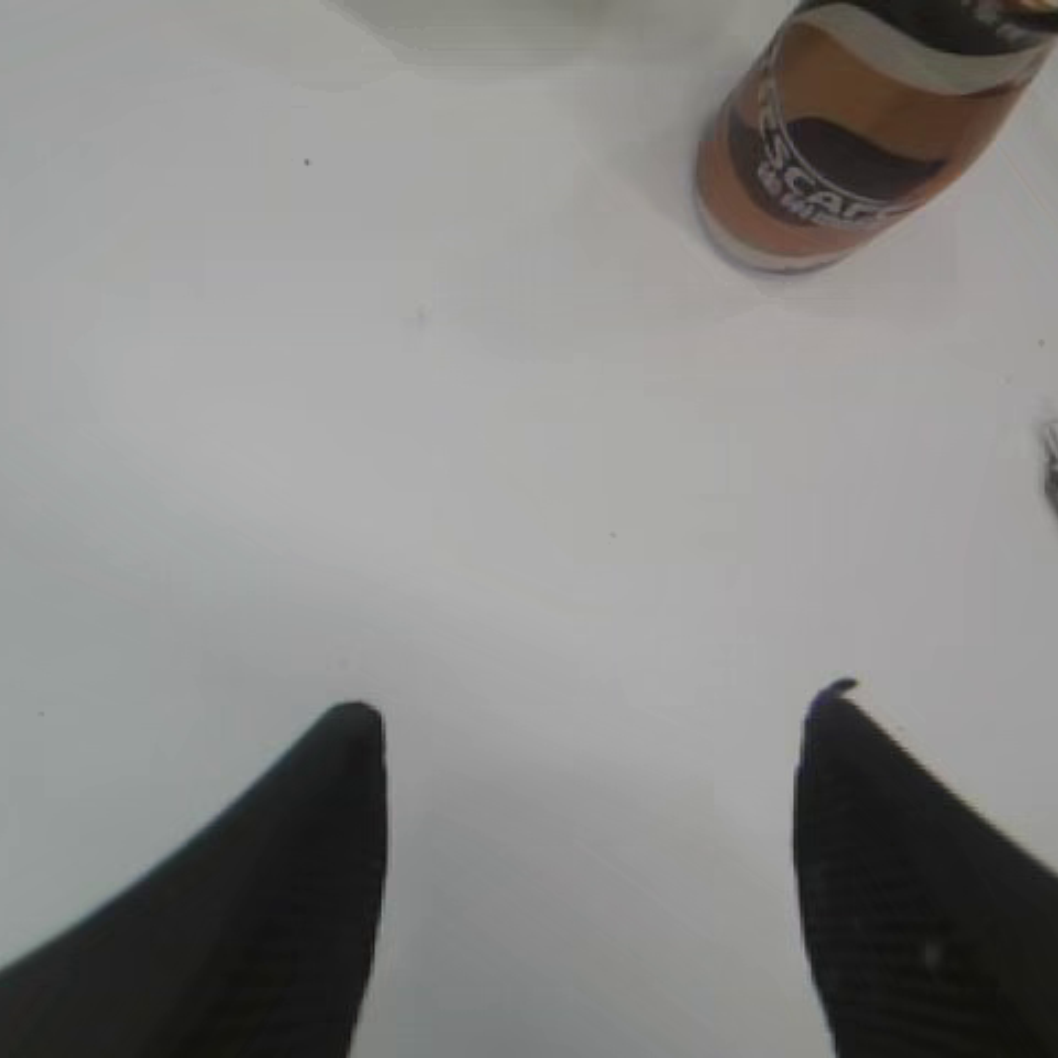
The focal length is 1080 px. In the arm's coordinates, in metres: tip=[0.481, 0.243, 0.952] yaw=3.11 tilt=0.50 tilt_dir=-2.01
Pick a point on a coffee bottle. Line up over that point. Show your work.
Coffee bottle: pixel (869, 100)
Where the gripper would land: (438, 662)
Offset right in the picture ≈ 0.083 m
Offset up in the picture ≈ 0.130 m
Picture right, in the arm's axes = (cos(yaw), sin(yaw)) = (cos(3.11), sin(3.11)) = (-1.000, 0.032)
Picture up, in the arm's axes = (-sin(yaw), cos(yaw)) = (-0.032, -1.000)
Move = offset right · picture right + offset up · picture up = 0.083 · (-1.000, 0.032) + 0.130 · (-0.032, -1.000) = (-0.087, -0.127) m
New position = tip + move = (0.481, 0.243) + (-0.087, -0.127) = (0.394, 0.116) m
Length of the move = √((-0.087)² + (-0.127)²) = 0.154 m
Lined up before the move (within 0.02 m)? 0.154 ≥ 0.02, so no
